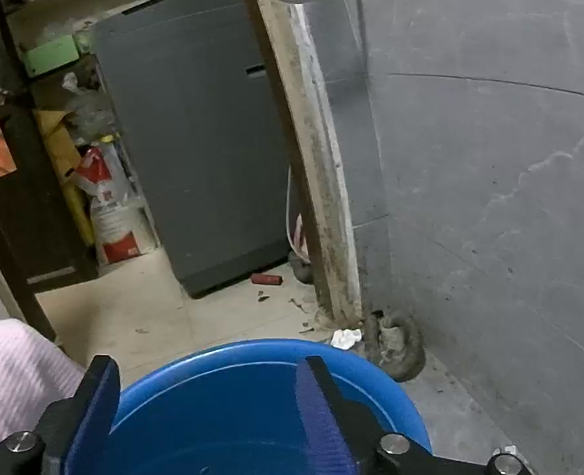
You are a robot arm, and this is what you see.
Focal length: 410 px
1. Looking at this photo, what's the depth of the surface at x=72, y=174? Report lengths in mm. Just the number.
1423
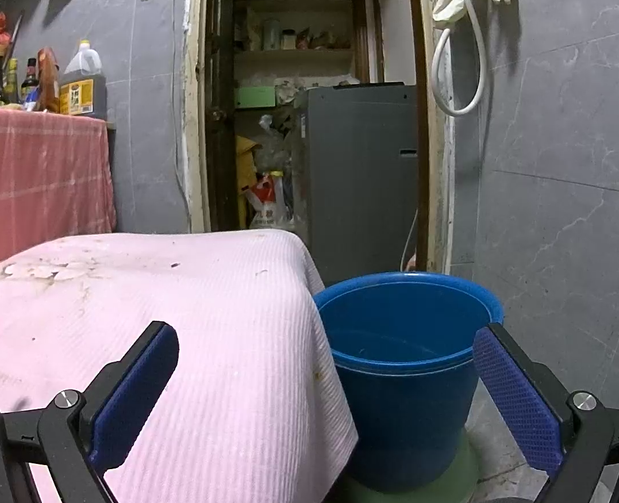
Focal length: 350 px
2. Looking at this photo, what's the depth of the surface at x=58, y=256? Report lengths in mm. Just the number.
422
